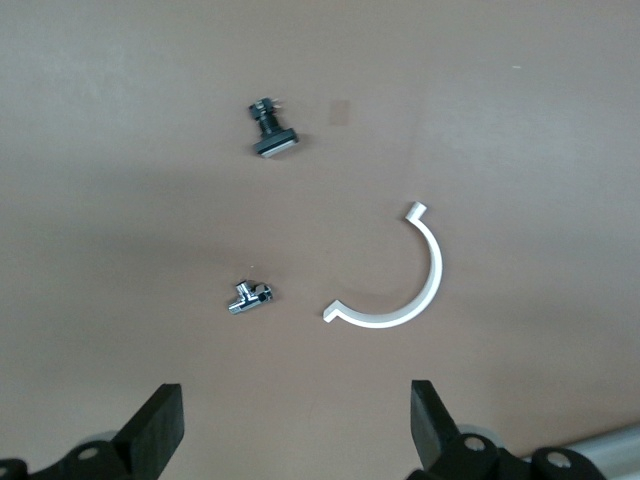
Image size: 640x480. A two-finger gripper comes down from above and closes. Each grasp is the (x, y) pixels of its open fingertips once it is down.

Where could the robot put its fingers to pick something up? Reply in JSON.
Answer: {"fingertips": [[244, 144], [306, 124]]}

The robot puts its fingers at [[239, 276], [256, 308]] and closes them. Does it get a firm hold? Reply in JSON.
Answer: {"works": true}

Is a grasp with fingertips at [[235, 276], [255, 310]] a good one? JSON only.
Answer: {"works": true}

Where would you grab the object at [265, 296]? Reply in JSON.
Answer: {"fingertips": [[237, 273], [256, 311]]}

